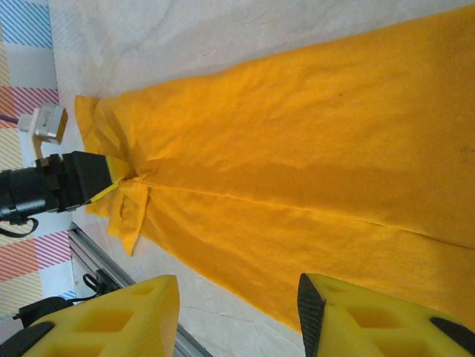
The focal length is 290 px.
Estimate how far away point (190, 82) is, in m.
0.28
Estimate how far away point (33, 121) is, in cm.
33.8
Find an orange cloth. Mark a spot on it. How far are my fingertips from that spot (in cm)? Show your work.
Where the fingertips would meet: at (238, 289), depth ≈ 9.3 cm
Orange cloth: at (322, 159), depth ≈ 19.8 cm
Ahead = object depth - fingertip depth = 19.8 - 9.3 = 10.5 cm
Right of the fingertips ≈ 5.8 cm
Down from the fingertips ≈ -4.9 cm
Distance = √(ahead² + right² + down²) = √(10.5² + 5.8² + (-4.9)²) = 13.0 cm
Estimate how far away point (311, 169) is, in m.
0.20
